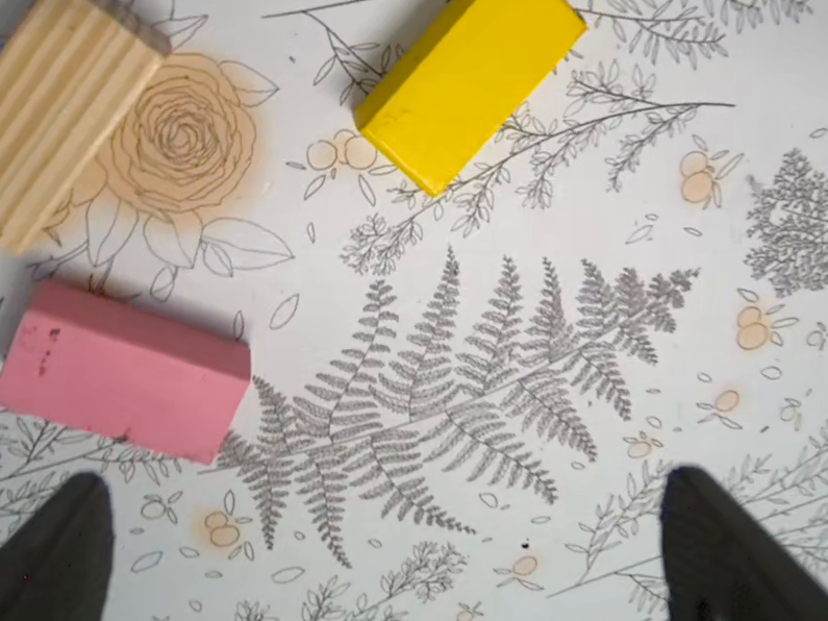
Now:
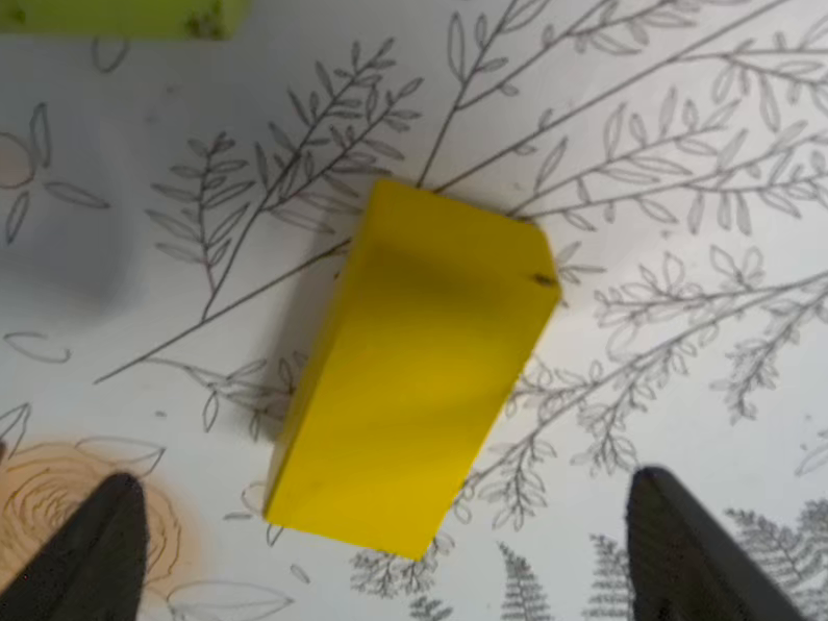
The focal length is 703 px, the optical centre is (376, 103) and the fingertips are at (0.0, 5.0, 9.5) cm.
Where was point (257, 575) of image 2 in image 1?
[281, 225]
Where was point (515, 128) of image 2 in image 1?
out of view
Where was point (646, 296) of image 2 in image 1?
[595, 84]
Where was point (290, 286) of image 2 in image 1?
out of view
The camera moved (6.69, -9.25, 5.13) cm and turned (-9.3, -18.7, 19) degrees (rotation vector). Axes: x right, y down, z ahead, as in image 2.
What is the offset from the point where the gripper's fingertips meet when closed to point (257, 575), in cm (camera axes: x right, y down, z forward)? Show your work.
In image 1: (281, 225)
Lens distortion: small
Without the rotation = (281, 225) rotated by (9.3, 18.7, -19) degrees = (535, 98)
Shift in y = 98 − 575 = -477 px
Pixels from centre = 98 − 103 = -5 px
Depth = (focal length × move down − pixels from centre × move ahead) / shift = (703 × (-9.25) − (-5) × 5.13) / (-477) = (-6502.75 − (-25.65)) / (-477) = -6477.1 / (-477) = 13.6 cm
Right of the camera ≈ -2.3 cm
Down from the camera ≈ 8.6 cm
From the fingertips = (right, down, depth) − fingertips = (-2.3, 8.6, 13.6) − (0.0, 5.0, 9.5) = (-2.3, 3.6, 4.1) cm
Between the fingers? no
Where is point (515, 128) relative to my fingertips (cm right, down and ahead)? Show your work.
In image 1: out of view, so can't triangulate
Depth by eye ≈ 10.0 cm
Right of the camera = (x − centre x) × depth / focal length = (515 − 376) × 10.0 / 703 = 2.0 cm
Down from the camera = (y − centre y) × depth / focal length = (128 − 103) × 10.0 / 703 = 0.4 cm
From the fingertips = (right, down, depth) − fingertips = (2.0, 0.4, 10.0) − (0.0, 5.0, 9.5) = (2.0, -4.6, 0.5) cm
Between the fingers? no
